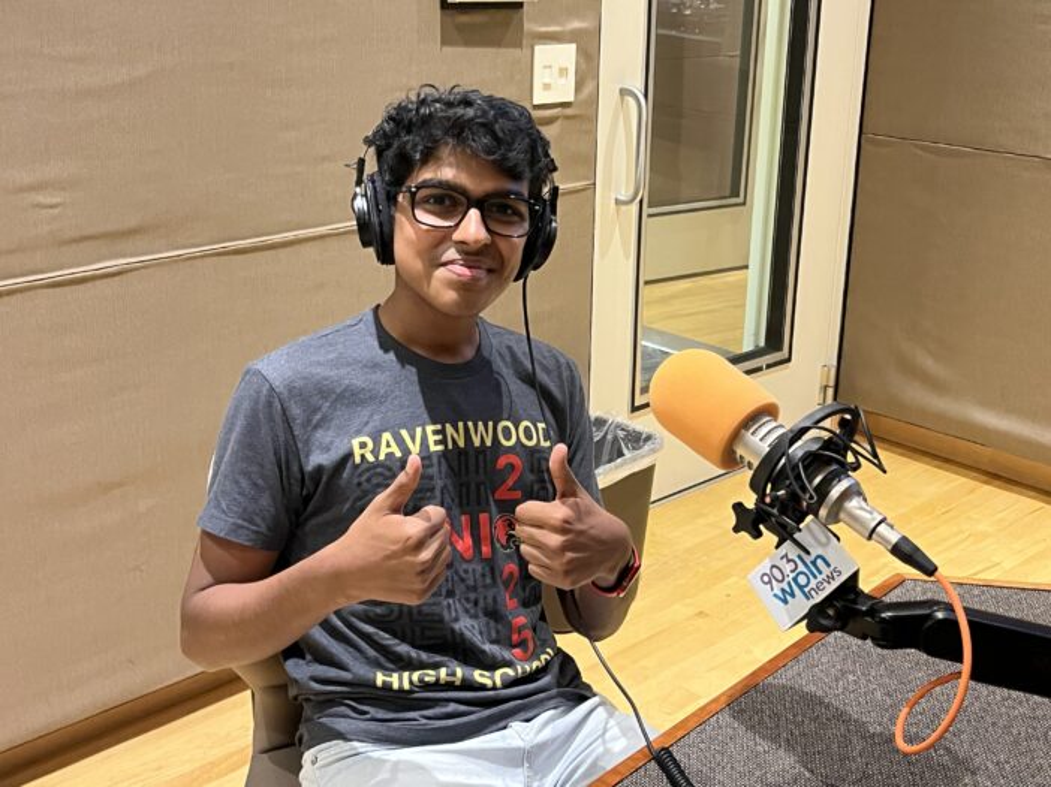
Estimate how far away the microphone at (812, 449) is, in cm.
93.2
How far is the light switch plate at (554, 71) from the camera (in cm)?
265.4
